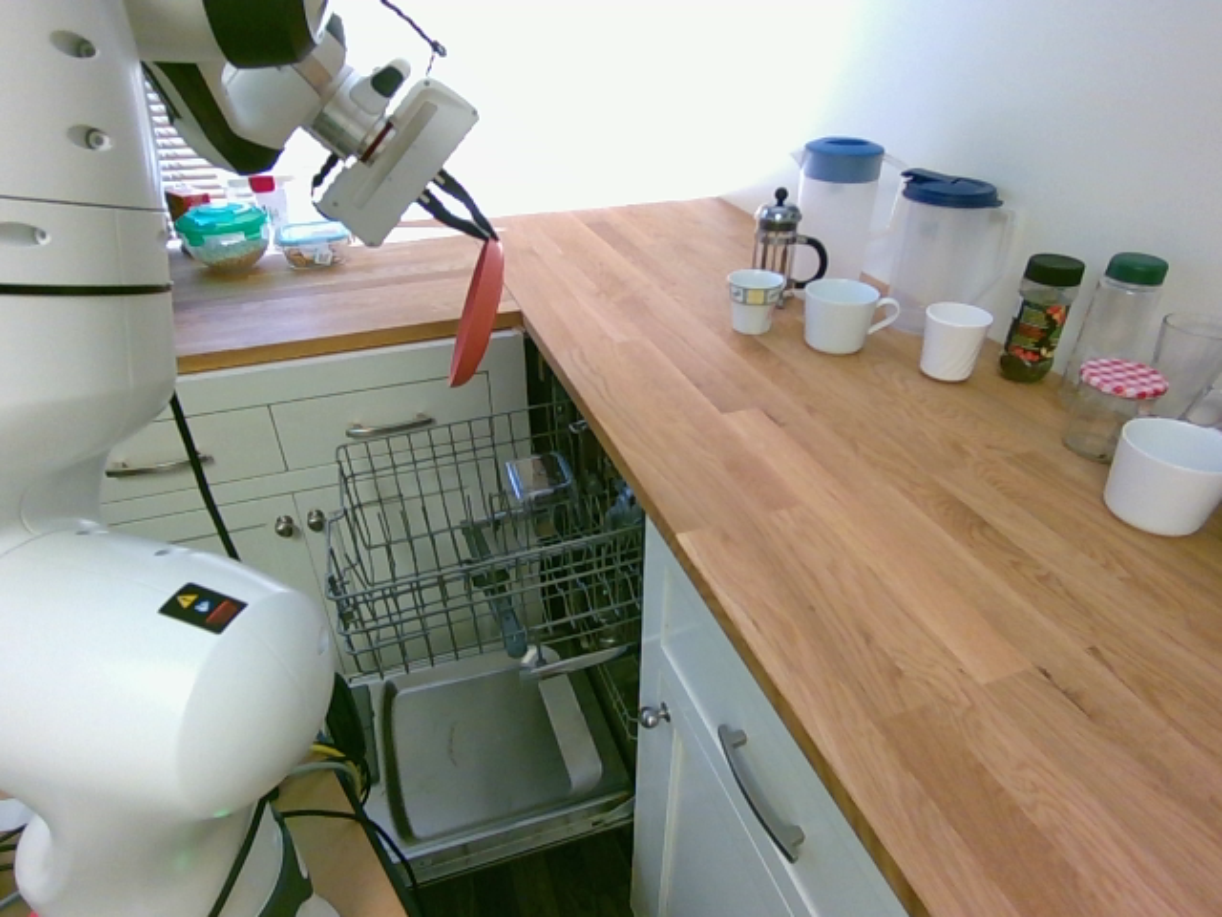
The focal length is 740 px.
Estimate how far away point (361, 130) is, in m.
0.777
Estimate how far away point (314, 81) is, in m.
0.686
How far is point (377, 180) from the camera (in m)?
0.828
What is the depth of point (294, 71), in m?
0.675
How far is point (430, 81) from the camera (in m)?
0.782
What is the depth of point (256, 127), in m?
0.668
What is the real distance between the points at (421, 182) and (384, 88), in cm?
10.0
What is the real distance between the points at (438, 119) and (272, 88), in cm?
18.7
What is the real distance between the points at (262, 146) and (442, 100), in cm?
20.5
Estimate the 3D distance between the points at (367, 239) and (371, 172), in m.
0.074
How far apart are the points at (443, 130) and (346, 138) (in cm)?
10.3
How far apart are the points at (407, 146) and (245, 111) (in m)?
0.190
